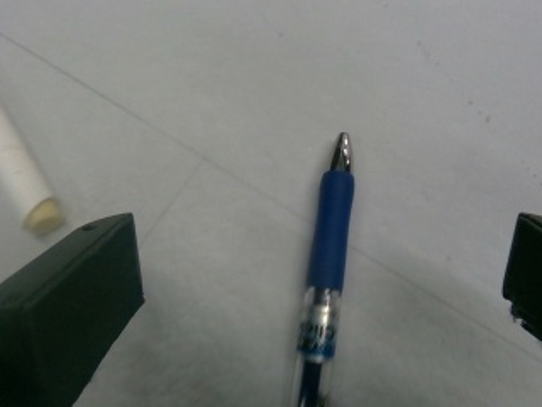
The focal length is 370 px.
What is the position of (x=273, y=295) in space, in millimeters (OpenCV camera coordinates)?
(1, 31, 123)

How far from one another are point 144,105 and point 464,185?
0.123 metres

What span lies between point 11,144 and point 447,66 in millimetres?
164

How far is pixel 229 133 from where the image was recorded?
5.45 inches

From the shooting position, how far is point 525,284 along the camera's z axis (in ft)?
0.269

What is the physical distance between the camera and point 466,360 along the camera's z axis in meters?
0.117

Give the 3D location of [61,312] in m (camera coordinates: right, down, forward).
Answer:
(-0.035, 0.018, 0.063)

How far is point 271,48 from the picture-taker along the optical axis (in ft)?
0.485

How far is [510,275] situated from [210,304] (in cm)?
8.7

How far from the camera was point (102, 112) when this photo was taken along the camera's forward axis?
0.464 ft

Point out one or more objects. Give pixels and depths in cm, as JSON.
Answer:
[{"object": "blue pen", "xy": [327, 246], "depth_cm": 11.7}]

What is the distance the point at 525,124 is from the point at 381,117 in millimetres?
57

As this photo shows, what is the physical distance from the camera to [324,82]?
14.3cm

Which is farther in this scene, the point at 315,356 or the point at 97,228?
the point at 315,356

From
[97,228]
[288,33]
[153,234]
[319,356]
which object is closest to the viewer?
[97,228]

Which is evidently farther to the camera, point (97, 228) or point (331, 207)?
point (331, 207)

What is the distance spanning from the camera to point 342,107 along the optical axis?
0.140 meters

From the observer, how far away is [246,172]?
134mm
